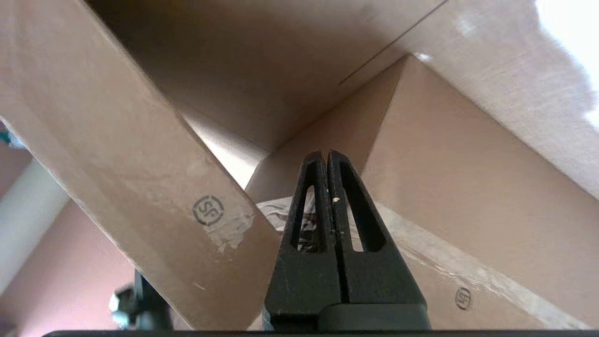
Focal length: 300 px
What's the z-distance of the surface at [517, 43] from the camera in m? A rough figure will do. Tell me briefly.
Answer: 0.13 m from the camera.
Is the surface at [50, 268] in excess of 0.5 m from the lens?
Answer: Yes
I want the one farther from the camera, the surface at [61, 239] or the surface at [477, 175]. Answer in a sentence.
Answer: The surface at [61, 239] is farther.
How much further from the camera does the surface at [252, 103] appear to be than the surface at [413, 176] in m? A rough figure will do. Tell me briefly.
Answer: By about 0.13 m.
